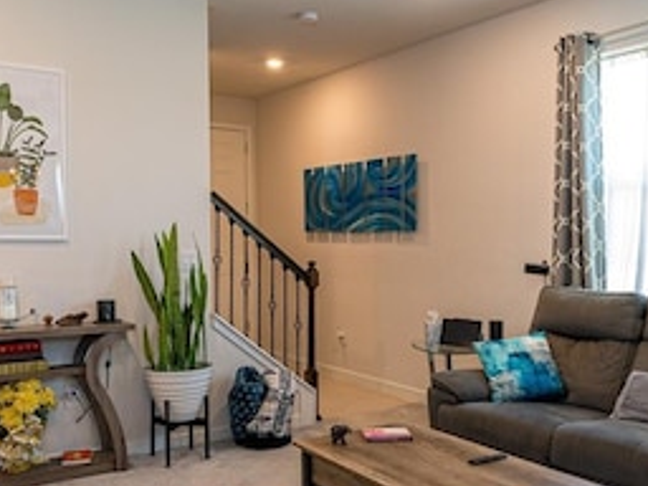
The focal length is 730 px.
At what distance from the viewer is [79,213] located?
4274 millimetres

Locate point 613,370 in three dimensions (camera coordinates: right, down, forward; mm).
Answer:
(1520, 668, 3721)

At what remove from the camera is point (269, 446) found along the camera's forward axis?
4534mm

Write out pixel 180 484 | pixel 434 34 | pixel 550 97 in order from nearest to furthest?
1. pixel 180 484
2. pixel 550 97
3. pixel 434 34

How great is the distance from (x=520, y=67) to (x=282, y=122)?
306 centimetres

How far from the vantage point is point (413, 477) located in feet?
8.08

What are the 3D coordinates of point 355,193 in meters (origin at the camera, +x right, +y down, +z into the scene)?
(0.29, -0.42, 6.28)

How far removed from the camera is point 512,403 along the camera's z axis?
3714mm

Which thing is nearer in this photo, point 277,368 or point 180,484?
point 180,484

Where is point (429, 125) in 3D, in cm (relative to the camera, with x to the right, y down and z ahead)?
(82, -90, 557)

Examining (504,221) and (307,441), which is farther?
(504,221)

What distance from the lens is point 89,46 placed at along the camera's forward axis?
4.32 meters

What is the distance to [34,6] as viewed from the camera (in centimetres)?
416

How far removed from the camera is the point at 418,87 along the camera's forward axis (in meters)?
5.66

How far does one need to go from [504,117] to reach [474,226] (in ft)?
2.58

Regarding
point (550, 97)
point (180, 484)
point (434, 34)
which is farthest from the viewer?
point (434, 34)

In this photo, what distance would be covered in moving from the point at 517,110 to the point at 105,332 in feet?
9.72

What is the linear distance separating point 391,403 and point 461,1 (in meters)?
3.00

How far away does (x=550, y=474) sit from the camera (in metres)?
2.47

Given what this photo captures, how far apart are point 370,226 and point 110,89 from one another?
252 cm

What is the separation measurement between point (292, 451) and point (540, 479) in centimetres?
233

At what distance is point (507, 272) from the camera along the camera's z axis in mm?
4892
